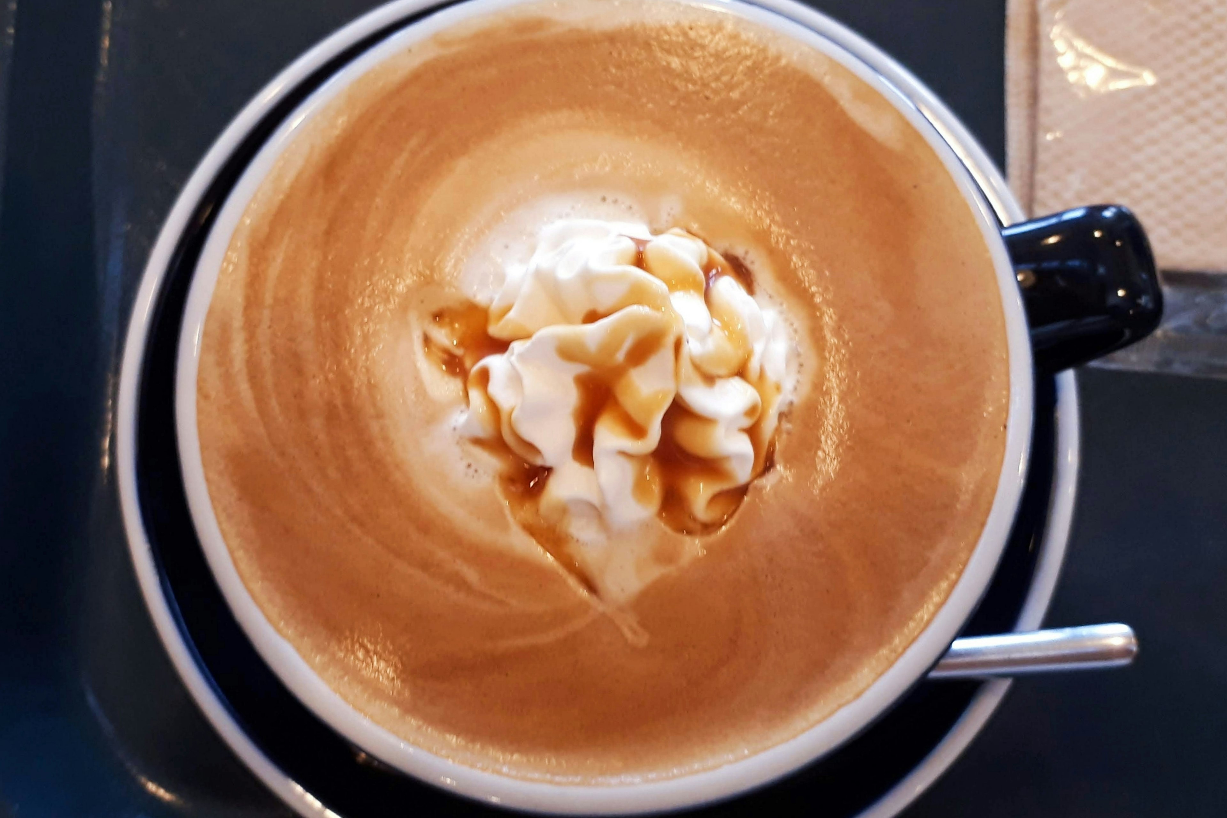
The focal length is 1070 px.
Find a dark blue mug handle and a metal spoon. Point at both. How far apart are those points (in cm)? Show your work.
Dark blue mug handle: pixel (1085, 283), depth ~ 13.8 cm
Metal spoon: pixel (1039, 652), depth ~ 14.7 cm
Offset in the image plane ~ 5.0 cm
Depth offset = 14.7 - 13.8 = 0.9 cm
Straight-line distance = sqrt(offset in the image plane**2 + depth offset**2) = sqrt(5.0**2 + 0.9**2) = 5.1 cm
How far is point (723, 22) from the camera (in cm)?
14.0
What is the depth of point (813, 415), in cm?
13.1
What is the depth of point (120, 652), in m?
0.18
